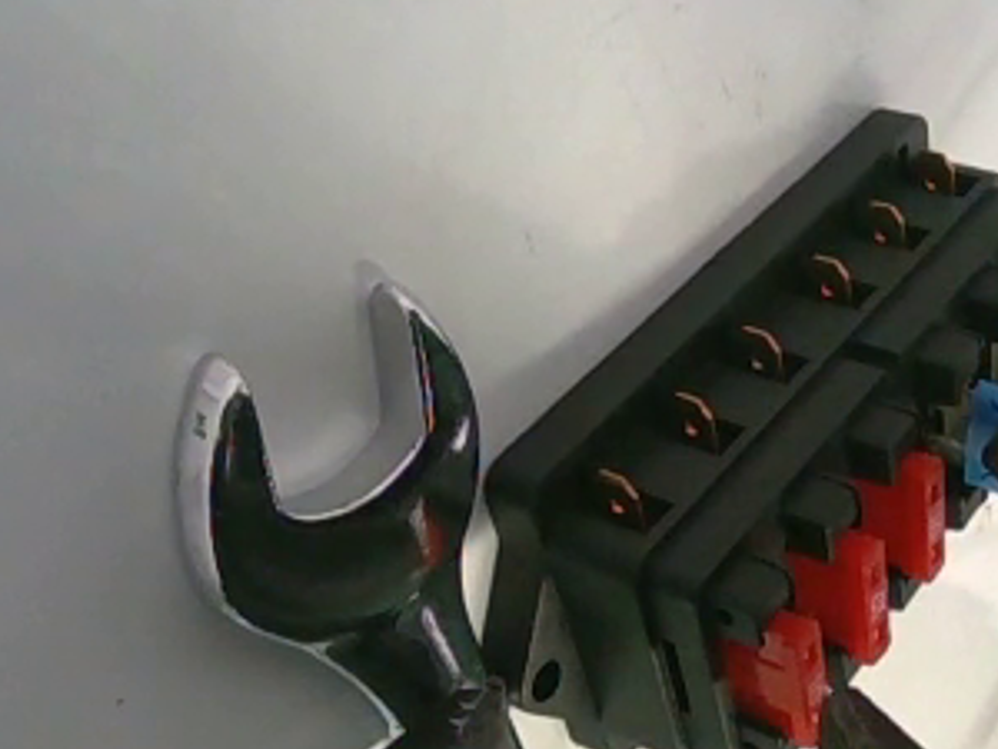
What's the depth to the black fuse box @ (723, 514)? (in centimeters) The camera is 15.0 cm from the black fuse box @ (723, 514).
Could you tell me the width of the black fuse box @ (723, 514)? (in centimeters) It's about 4.9 cm across.
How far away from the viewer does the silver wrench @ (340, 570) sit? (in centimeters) Its depth is about 13.0 cm.
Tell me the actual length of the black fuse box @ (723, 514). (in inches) 3.9 in end to end.
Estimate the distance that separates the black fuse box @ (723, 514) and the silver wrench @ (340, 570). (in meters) They're about 0.045 m apart.
